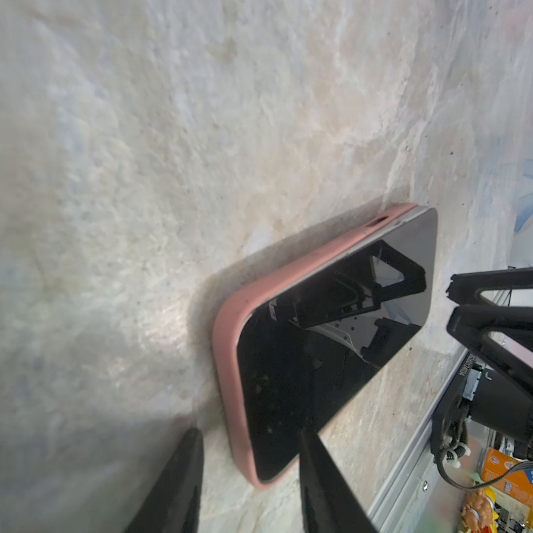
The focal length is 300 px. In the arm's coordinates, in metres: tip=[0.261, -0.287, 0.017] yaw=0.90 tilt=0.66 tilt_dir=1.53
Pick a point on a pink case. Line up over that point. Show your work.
Pink case: pixel (228, 351)
Spot straight below the gripper: (246, 445)
Offset right in the image ≈ -0.008 m
Offset up in the image ≈ 0.031 m
Image right, in the arm's axes = (cos(yaw), sin(yaw)) = (cos(0.90), sin(0.90)) = (0.622, 0.783)
Image up, in the arm's axes = (-sin(yaw), cos(yaw)) = (-0.783, 0.622)
Move = offset right * image right + offset up * image up = -0.008 * (0.622, 0.783) + 0.031 * (-0.783, 0.622) = (-0.029, 0.013) m
Target = tip + move = (0.261, -0.287) + (-0.029, 0.013) = (0.232, -0.274) m
Length of the move = sqrt((-0.029)^2 + 0.013^2) = 0.032 m
Lined up before the move (within 0.02 m)? 0.032 >= 0.02, so no
